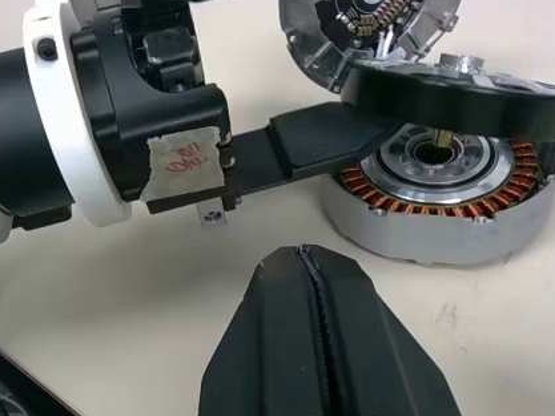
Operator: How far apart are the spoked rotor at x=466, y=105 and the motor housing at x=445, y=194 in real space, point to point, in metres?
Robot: Best guess: 0.047 m.
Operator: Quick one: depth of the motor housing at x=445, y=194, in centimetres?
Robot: 19.6 cm.
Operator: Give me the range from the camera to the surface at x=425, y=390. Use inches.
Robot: It's roughly 2.6 in from the lens.
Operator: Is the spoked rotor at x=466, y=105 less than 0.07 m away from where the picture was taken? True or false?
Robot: False.
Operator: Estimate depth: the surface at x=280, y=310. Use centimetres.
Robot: It's 7.2 cm away.
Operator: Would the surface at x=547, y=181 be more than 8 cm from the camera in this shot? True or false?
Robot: True.
